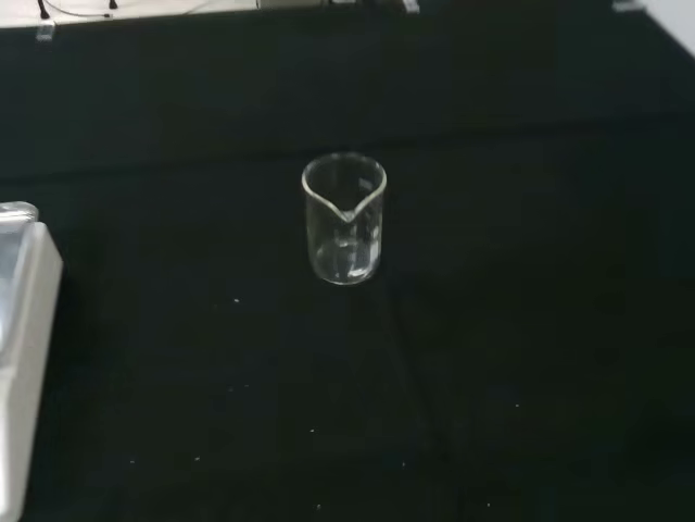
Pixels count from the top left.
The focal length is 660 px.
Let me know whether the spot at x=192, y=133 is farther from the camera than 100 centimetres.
no
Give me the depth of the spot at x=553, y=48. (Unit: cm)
~88.0 centimetres
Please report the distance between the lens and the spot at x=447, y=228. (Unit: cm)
~63.9 centimetres
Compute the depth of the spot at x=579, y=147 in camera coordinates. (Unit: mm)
~734 millimetres
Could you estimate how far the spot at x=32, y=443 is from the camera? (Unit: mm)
~473 millimetres
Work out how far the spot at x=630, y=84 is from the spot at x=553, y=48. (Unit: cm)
~11.4 centimetres
